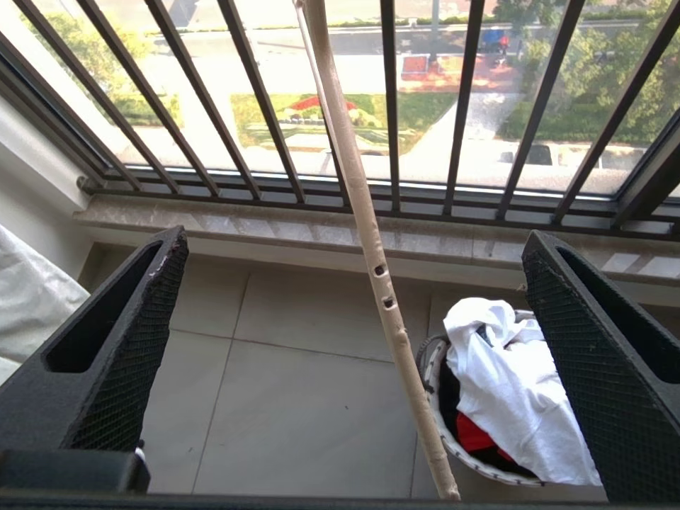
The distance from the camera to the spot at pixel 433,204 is 1214 millimetres.
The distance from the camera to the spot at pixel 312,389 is 1396 millimetres.
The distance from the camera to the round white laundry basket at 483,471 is 946 millimetres.
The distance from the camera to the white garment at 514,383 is 930 millimetres.
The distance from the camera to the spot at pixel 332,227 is 1296 millimetres.
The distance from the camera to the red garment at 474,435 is 1011 millimetres.
